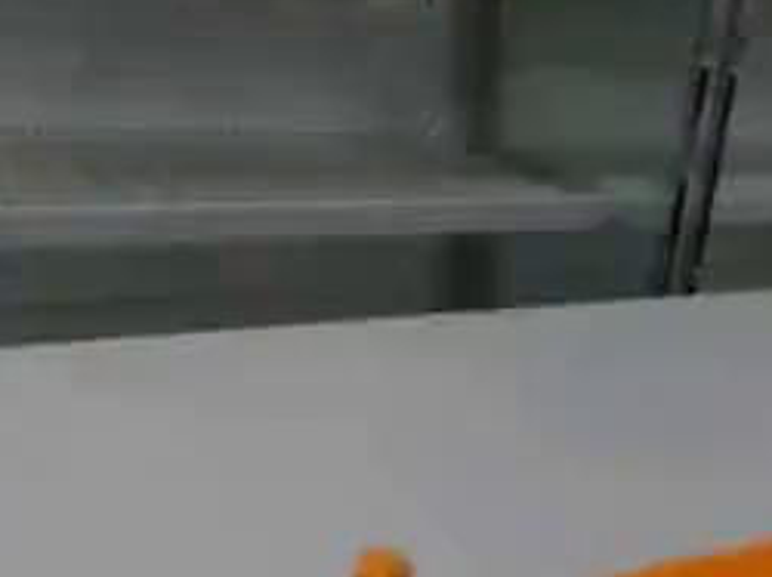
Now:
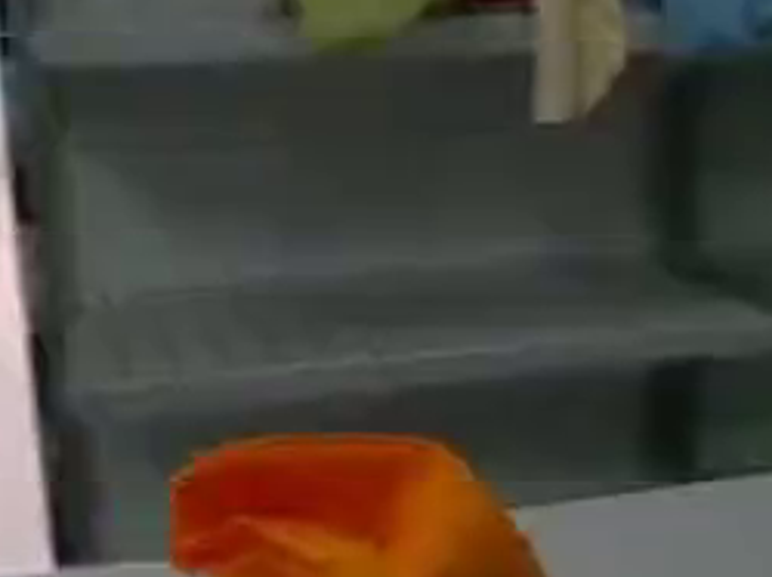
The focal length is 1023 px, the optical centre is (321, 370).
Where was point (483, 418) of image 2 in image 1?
[276, 294]
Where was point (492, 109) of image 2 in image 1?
out of view
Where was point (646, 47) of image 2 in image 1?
out of view
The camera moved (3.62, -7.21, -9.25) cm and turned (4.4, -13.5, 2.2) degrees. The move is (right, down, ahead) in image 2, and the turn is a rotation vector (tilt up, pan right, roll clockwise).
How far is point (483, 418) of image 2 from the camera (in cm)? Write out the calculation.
In image 1: (276, 294)
Lens distortion: small
With the camera's turn undone = (276, 294) rotated by (-4.4, 13.5, -2.2) degrees = (518, 370)
Disparity in y = 370 - 418 = -48 px
Pixels from centre = 370 - 370 = 0 px
Depth = (focal length · move down - pixels from centre · move ahead) / disparity = (1023 · (-7.21) - 0 · (-9.25)) / (-48) = (-7375.83 - 0) / (-48) = -7375.83 / (-48) = 153.7 cm
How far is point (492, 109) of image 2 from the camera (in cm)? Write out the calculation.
In image 1: out of view, so can't triangulate
Estimated depth ≈ 147.1 cm
